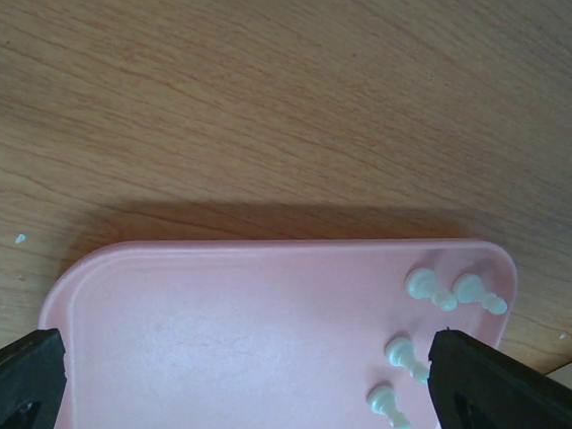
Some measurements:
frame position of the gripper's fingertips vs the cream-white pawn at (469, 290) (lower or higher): lower
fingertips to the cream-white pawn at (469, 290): 6.0 inches
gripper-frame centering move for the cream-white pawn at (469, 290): right: 4.4 inches, then down: 1.9 inches
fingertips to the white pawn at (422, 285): 5.0 inches
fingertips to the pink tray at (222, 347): 3.4 inches
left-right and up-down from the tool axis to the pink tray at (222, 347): left: 0.4 inches, then down: 2.3 inches
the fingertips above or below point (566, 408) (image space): above
